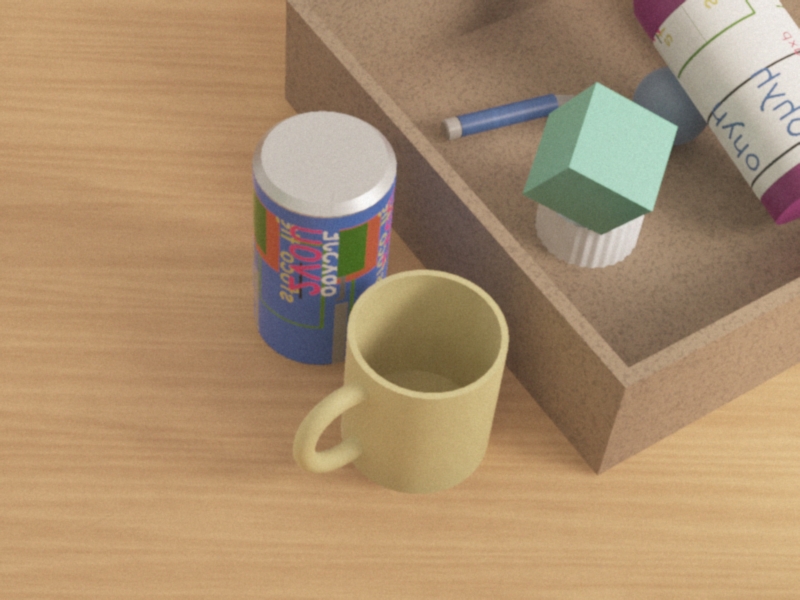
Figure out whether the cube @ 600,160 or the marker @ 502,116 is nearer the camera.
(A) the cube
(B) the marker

(A) the cube

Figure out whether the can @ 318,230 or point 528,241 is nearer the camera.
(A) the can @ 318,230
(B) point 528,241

(A) the can @ 318,230

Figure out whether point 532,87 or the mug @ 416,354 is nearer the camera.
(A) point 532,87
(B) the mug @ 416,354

(B) the mug @ 416,354

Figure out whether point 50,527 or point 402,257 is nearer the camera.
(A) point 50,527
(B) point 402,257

(A) point 50,527

